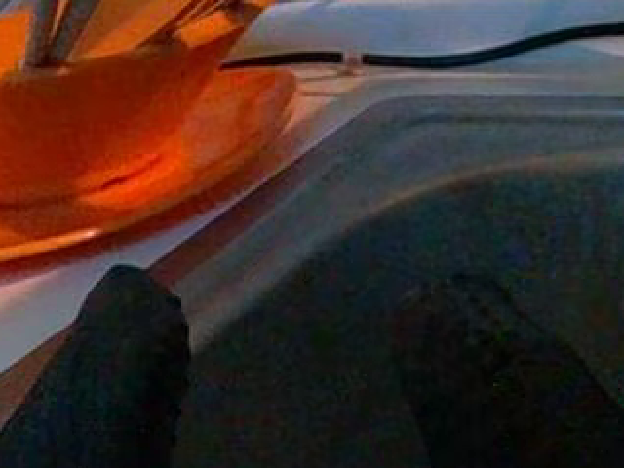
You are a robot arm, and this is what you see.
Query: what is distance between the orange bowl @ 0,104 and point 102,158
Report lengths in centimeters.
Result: 5.0 centimeters
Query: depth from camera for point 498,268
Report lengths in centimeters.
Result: 27.7 centimeters
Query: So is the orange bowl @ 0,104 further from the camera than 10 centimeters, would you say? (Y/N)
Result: Y
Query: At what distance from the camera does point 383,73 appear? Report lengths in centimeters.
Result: 38.4 centimeters
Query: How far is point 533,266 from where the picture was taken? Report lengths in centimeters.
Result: 27.8 centimeters
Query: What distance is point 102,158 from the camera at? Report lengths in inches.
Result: 10.6 inches
